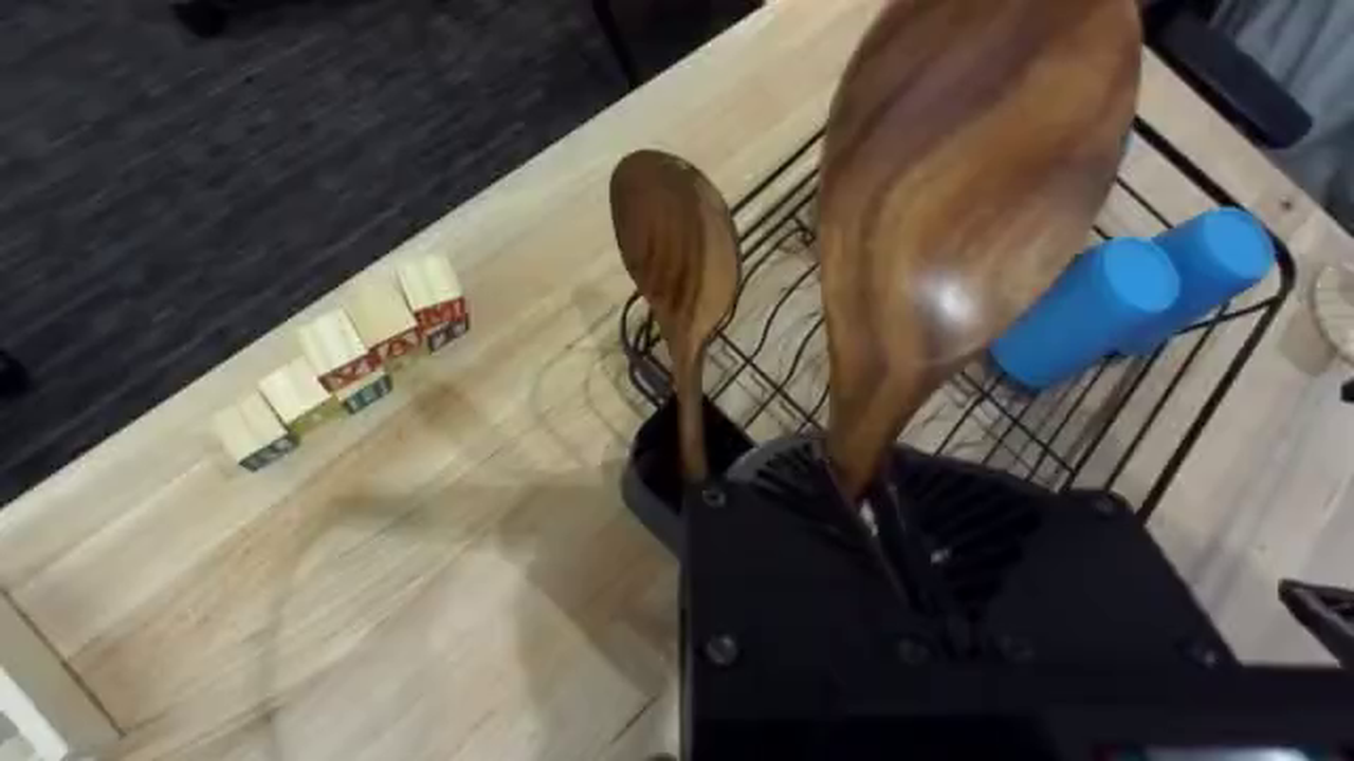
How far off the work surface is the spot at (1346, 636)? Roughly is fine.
It's 27cm up.
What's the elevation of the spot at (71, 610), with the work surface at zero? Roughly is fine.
It's 0cm up.
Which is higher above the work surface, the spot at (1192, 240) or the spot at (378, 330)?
The spot at (1192, 240) is higher.
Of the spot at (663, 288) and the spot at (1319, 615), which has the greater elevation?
The spot at (1319, 615) is higher.
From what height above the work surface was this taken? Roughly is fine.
The camera is at 47cm.
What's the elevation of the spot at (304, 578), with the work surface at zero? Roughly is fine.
It's 0cm up.
